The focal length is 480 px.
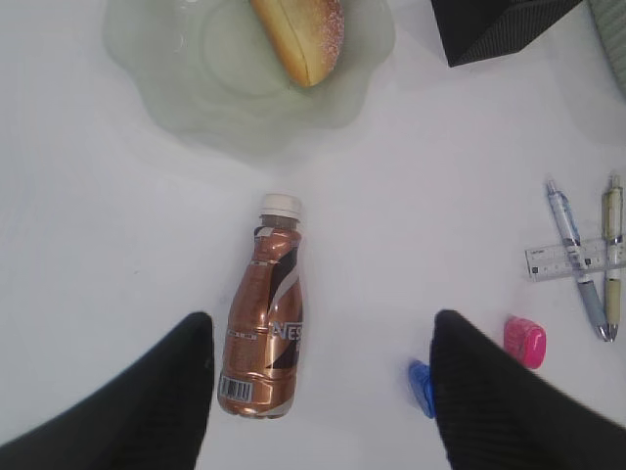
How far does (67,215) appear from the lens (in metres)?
0.40

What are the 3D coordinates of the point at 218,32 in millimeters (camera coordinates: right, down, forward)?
(-82, -161, 418)

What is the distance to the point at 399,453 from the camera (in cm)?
40.5

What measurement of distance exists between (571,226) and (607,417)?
171 mm

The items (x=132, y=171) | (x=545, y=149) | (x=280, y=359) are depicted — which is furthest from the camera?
(x=545, y=149)

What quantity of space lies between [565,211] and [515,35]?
6.23 inches

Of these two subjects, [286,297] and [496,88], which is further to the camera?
[496,88]

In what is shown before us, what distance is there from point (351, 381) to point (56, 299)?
0.25 metres

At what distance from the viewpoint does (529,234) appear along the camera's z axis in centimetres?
43.3

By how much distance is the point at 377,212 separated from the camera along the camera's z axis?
1.381 ft

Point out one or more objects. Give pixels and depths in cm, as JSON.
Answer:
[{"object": "glossy brown plastic bottle", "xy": [266, 324], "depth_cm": 34.8}]

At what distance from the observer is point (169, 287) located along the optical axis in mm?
398

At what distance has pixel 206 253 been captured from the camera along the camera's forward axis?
403mm

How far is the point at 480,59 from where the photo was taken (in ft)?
1.44

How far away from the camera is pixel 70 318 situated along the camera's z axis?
0.39m

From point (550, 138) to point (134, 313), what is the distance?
1.296 feet

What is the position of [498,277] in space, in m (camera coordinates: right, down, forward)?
(0.163, 0.051, 0.427)

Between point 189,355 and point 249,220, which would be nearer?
point 189,355
